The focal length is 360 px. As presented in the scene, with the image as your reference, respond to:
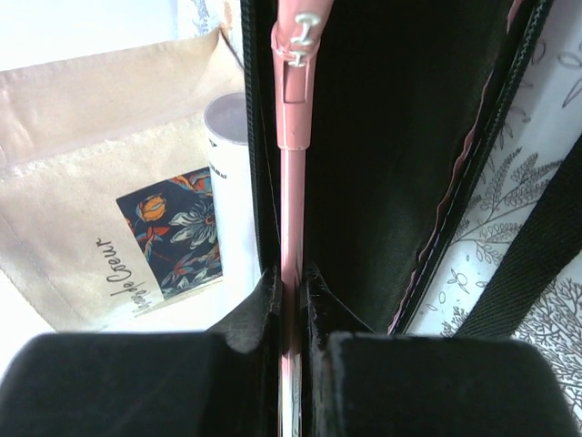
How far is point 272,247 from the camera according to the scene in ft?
0.427

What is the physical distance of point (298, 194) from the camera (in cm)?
10.6

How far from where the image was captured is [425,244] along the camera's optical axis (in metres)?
0.164

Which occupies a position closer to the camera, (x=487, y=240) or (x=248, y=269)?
(x=487, y=240)

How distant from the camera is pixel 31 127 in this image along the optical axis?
12.57 inches

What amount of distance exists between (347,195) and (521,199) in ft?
0.207

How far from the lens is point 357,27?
0.381ft

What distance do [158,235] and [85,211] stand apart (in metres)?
0.069

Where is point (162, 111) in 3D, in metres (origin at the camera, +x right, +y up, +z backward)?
(-0.122, 0.102, -0.326)

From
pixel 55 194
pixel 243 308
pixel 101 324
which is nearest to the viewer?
pixel 243 308

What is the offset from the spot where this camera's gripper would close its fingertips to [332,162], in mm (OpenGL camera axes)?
(17, 43, 8)

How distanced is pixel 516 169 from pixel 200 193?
28.9 centimetres

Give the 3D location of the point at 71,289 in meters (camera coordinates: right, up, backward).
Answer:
(-0.206, -0.062, -0.326)

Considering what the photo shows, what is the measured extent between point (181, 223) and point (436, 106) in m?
0.292

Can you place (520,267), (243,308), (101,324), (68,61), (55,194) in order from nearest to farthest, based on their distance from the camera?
(243,308) < (520,267) < (55,194) < (68,61) < (101,324)

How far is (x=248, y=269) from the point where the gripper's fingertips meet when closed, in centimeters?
26.5

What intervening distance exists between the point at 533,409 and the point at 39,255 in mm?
358

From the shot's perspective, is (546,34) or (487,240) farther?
(487,240)

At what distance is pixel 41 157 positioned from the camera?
0.895 feet

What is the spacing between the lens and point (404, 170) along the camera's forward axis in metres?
0.145

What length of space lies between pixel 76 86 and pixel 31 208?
12.6 centimetres

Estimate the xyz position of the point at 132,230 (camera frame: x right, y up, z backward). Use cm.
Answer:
(-15.4, -0.8, -33.6)

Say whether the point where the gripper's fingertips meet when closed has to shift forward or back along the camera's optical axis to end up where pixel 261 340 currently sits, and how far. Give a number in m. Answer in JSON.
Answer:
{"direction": "back", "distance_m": 0.079}

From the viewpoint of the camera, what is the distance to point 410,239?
0.164 meters

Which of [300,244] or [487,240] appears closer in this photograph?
[300,244]

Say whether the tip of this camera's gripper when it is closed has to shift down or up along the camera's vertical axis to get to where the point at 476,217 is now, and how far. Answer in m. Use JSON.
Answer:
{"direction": "up", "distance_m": 0.021}

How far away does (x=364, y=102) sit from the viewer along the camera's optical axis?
13.0 centimetres
